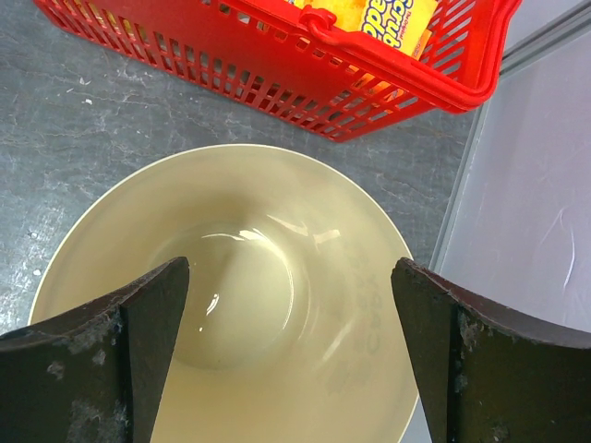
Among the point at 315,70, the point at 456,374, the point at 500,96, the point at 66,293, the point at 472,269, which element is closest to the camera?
the point at 456,374

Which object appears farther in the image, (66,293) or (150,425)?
(66,293)

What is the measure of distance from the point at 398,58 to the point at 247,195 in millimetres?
163

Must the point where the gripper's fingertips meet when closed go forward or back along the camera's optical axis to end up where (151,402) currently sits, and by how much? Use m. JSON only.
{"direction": "back", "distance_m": 0.037}

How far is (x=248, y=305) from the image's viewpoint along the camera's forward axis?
44.9 centimetres

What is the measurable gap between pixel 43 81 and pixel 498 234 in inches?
23.80

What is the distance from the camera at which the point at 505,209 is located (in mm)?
504

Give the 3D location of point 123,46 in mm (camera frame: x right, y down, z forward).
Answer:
(-192, -198, 403)

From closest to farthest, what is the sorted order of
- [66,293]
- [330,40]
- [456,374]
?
[456,374]
[66,293]
[330,40]

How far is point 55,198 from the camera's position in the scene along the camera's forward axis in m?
0.406

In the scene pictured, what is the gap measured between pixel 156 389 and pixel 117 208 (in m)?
0.130

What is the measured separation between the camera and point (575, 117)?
454mm

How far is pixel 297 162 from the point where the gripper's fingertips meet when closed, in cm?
10.7

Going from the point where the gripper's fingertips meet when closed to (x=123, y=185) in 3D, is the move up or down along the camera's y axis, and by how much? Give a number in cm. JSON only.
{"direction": "up", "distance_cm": 3.9}

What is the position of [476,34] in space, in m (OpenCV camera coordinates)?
(0.155, -0.160, 0.305)

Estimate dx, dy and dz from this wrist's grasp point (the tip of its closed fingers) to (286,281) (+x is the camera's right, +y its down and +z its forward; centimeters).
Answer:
(-0.7, 5.7, 31.3)

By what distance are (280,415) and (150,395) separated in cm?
25.7

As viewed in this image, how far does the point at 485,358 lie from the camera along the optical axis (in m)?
0.079

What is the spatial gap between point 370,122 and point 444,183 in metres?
0.222

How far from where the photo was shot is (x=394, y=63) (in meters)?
0.255

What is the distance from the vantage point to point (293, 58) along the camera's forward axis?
309 millimetres

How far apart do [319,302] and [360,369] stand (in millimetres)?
118

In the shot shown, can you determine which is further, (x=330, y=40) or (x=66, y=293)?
(x=330, y=40)

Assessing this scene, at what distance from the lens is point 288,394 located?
0.357 meters

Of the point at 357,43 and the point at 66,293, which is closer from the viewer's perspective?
the point at 66,293

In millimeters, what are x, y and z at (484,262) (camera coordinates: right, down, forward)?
(266, 55, 502)

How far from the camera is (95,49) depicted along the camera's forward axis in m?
0.430
